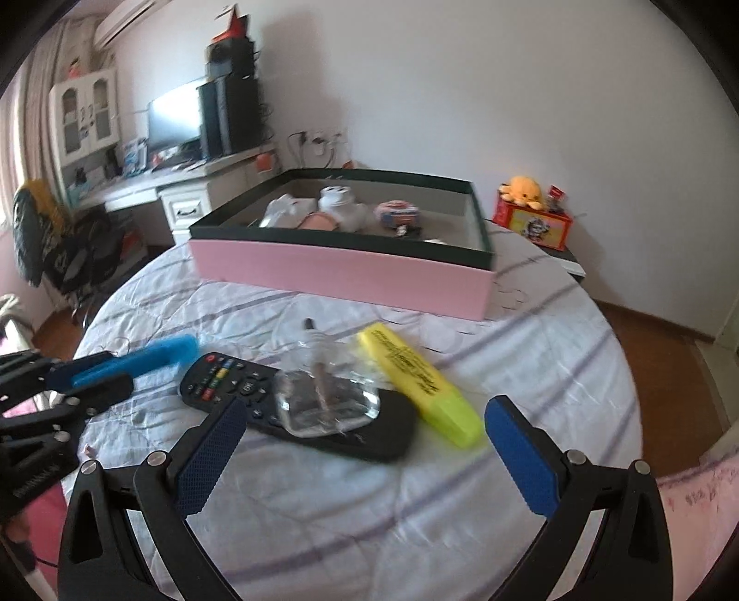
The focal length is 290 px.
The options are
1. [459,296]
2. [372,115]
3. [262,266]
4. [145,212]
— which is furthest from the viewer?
[145,212]

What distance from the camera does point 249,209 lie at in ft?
1.052

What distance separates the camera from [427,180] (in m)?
0.364

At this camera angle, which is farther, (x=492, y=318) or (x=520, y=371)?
(x=492, y=318)

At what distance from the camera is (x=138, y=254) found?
177.9cm

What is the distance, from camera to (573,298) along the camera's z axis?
0.236 meters

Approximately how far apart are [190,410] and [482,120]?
135.2 centimetres

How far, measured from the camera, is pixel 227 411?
0.090m

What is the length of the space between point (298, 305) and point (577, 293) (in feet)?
0.934

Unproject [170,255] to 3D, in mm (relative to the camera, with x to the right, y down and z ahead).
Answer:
(-253, -80, 305)

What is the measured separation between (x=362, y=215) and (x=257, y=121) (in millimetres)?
1191

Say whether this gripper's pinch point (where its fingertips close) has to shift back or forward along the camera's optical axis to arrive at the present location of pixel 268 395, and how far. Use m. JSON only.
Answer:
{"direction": "forward", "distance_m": 0.022}

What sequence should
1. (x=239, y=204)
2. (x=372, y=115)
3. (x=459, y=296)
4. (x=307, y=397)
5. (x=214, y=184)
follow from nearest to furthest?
(x=307, y=397)
(x=459, y=296)
(x=239, y=204)
(x=214, y=184)
(x=372, y=115)

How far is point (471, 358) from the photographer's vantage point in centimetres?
18.3

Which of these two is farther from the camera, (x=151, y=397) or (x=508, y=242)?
(x=508, y=242)

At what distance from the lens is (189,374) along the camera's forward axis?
0.530 ft

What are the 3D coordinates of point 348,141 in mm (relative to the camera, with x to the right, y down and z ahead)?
(-70, -808, 1139)

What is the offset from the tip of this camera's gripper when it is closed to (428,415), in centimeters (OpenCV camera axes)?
(3.4, 1.7, 1.6)

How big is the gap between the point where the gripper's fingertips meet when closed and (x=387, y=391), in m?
0.028

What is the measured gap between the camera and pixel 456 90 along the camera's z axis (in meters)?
0.881

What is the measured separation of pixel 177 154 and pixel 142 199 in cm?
56.4

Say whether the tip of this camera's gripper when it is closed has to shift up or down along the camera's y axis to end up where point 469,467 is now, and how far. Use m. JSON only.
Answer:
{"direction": "down", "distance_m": 0.041}

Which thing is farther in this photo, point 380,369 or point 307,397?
point 380,369

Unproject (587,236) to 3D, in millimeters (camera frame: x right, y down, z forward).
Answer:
(1164, -416, 1102)

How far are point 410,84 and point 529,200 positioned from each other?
27.70 inches

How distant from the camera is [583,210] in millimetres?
1031

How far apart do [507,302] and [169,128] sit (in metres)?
1.764
